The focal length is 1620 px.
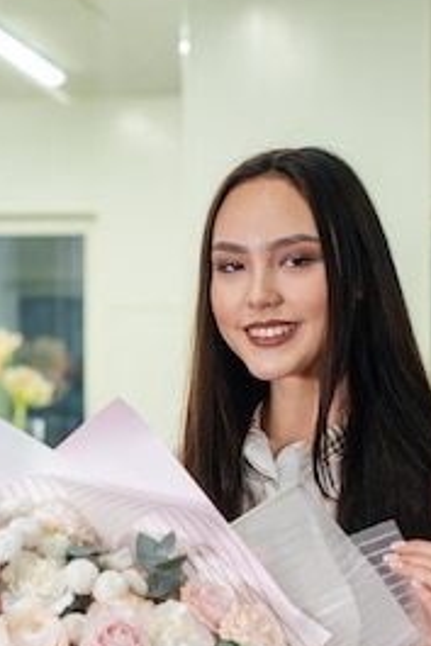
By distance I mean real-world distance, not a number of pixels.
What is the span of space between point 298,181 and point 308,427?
0.28m

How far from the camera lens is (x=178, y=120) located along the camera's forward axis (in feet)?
6.95

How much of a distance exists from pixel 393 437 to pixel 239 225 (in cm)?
31

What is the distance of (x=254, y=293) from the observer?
6.13 feet

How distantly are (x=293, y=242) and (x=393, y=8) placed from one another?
0.39 meters

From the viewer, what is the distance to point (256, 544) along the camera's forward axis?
4.68 ft

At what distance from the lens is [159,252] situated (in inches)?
82.3

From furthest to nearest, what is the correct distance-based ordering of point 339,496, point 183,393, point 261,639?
point 183,393, point 339,496, point 261,639

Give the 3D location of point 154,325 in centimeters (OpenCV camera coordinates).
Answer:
(-8, 0, 210)

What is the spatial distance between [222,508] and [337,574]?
39cm

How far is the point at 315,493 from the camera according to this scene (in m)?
1.58

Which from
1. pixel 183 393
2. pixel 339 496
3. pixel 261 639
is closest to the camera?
pixel 261 639

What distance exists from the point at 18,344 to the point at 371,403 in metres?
0.57

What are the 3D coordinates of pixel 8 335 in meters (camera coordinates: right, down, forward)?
(-0.28, 0.02, 2.17)

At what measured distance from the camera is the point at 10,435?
4.79 feet

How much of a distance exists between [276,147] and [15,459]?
0.76 m

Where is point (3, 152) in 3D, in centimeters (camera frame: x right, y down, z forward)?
(-28, -22, 215)

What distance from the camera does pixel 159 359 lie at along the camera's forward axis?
209 centimetres

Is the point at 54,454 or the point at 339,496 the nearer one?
the point at 54,454

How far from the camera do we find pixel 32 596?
1299 mm

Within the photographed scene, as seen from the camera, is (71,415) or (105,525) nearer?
(105,525)

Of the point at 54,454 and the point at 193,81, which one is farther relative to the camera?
the point at 193,81

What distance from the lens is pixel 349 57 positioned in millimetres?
2092
